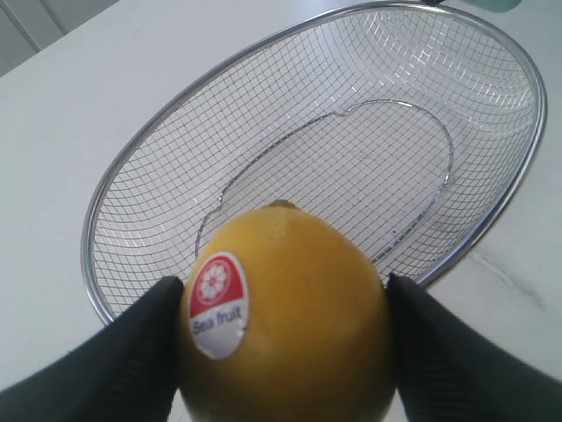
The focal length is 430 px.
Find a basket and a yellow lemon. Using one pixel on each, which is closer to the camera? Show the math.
Basket: pixel (101, 190), depth ≈ 27.5 cm
Yellow lemon: pixel (286, 312), depth ≈ 9.0 cm
Comparison: 9.0 < 27.5
Closer: yellow lemon
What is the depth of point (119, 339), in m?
0.084
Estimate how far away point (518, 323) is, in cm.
25.0
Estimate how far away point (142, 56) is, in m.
0.453
